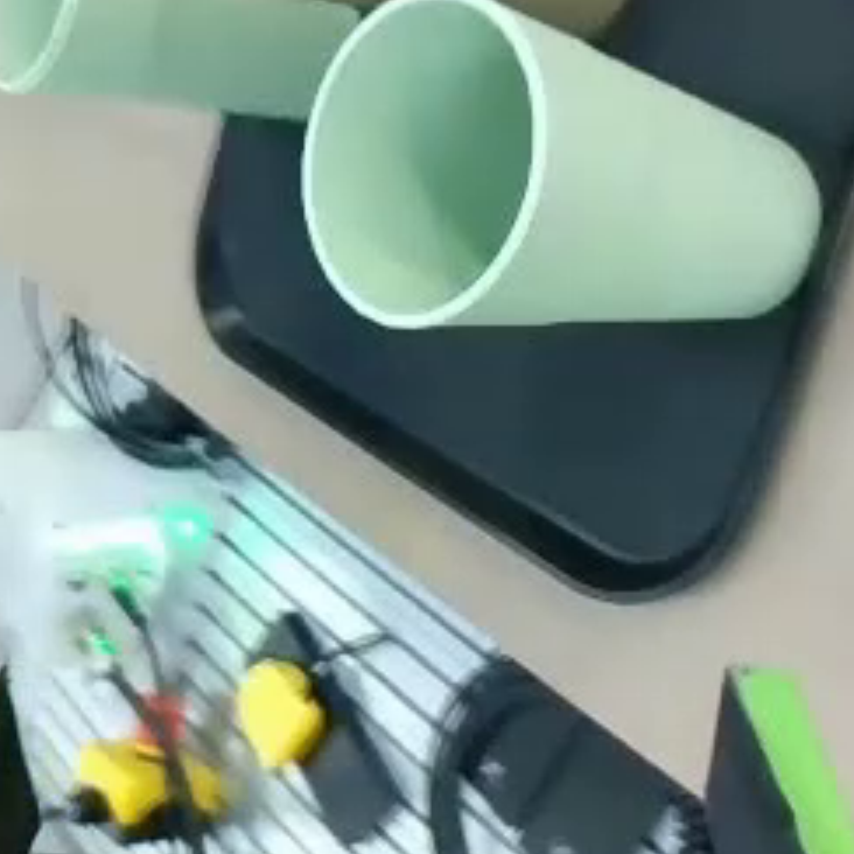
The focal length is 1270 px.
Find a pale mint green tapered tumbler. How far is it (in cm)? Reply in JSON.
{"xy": [460, 145], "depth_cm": 37.6}
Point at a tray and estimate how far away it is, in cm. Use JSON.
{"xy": [607, 449], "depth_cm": 46.5}
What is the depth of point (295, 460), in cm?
60.1
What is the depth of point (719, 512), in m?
0.42
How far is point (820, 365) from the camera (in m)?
0.40
